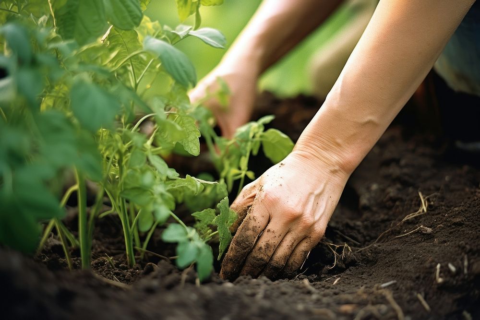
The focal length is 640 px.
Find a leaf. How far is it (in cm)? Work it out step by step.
Position in the image: (224, 224)
Edges: (219, 259), (226, 196)
Size in the image = √((226 − 219)² + (259 − 196)²) = 63 px
Actual size ≈ 6.9 cm
Distance = focal length × actual size ÷ size in the image = 640 × 6.9 ÷ 63 = 70.1 cm
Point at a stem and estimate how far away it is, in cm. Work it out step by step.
Position in the image: (83, 221)
Edges: (77, 169), (86, 268)
Size in the image = √((86 − 77)² + (268 − 169)²) = 99 px
Actual size ≈ 10.4 cm
Distance = focal length × actual size ÷ size in the image = 640 × 10.4 ÷ 99 = 67.2 cm
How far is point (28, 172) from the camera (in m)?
0.531
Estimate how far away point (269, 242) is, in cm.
71.8
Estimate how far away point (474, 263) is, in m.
0.649
